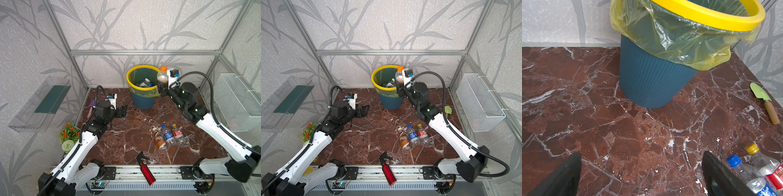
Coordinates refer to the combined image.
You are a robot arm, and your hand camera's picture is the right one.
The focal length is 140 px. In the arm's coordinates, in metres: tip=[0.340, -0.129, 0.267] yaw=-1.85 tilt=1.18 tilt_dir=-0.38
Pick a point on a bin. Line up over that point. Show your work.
Bin: pixel (679, 4)
Spot straight below the gripper: (610, 191)
Offset right in the image ≈ 0.038 m
Offset up in the image ≈ 0.148 m
Image right, in the arm's axes = (cos(yaw), sin(yaw)) = (cos(-1.85), sin(-1.85)) = (-0.276, -0.961)
Image up, in the arm's axes = (-sin(yaw), cos(yaw)) = (0.961, -0.276)
Move = offset right * image right + offset up * image up = 0.038 * (-0.276, -0.961) + 0.148 * (0.961, -0.276) = (0.132, -0.077) m
New position = tip + move = (0.340, -0.129) + (0.132, -0.077) = (0.472, -0.206) m
Length of the move = sqrt(0.132^2 + (-0.077)^2) = 0.153 m
Lined up to begin with (within 0.02 m)? 0.153 >= 0.02, so no
